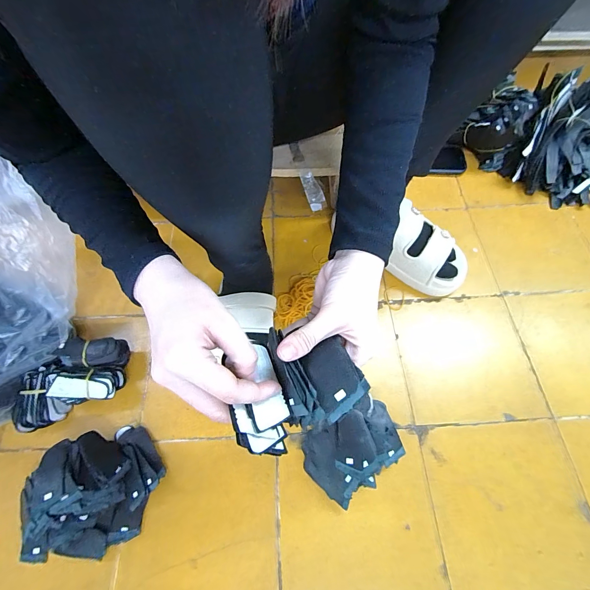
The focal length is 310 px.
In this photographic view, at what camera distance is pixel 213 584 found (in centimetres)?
36.8

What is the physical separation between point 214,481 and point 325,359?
301mm

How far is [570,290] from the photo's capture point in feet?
1.75

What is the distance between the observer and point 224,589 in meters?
0.37

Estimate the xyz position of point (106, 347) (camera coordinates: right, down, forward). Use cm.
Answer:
(-27.7, 7.7, 45.3)

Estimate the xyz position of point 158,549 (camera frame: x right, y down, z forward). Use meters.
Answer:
(-0.170, 0.317, 0.386)

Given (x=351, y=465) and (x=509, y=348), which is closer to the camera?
(x=351, y=465)

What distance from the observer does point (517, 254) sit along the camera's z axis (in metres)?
0.57

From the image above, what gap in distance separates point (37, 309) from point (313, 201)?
1.522ft

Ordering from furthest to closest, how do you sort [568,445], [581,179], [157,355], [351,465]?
[581,179] → [568,445] → [351,465] → [157,355]

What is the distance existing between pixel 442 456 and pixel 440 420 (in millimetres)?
46

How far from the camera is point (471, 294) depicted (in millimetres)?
538

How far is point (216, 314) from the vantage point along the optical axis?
0.752 ft

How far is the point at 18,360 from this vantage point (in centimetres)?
44.3

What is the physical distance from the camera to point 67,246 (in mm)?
462

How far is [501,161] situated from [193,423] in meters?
0.77

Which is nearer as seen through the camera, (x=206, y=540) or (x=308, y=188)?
(x=206, y=540)

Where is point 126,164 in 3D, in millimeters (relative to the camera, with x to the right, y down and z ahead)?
(-144, -112, 265)

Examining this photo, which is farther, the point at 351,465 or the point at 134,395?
the point at 134,395

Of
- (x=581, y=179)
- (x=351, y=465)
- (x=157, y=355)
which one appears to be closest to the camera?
(x=157, y=355)

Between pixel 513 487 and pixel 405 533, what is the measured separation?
15.6 centimetres

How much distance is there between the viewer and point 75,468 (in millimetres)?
379

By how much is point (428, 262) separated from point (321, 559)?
44.0 cm
